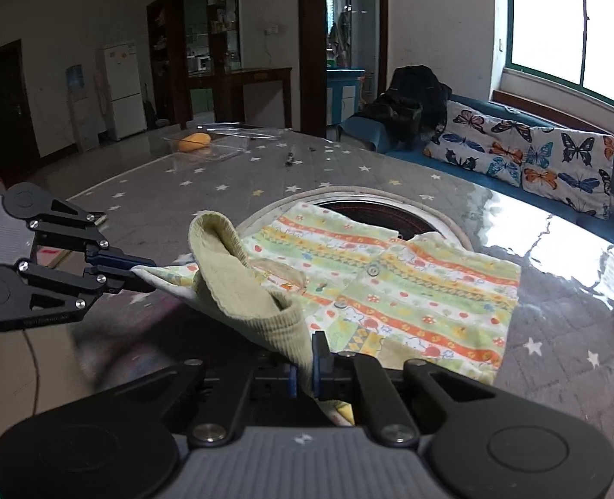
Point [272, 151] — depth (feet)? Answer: Approximately 2.4ft.
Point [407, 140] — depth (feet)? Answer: Approximately 5.5ft.
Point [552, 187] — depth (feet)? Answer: Approximately 4.5ft.
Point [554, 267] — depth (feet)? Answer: Approximately 1.2ft.
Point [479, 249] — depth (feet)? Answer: Approximately 1.3ft.
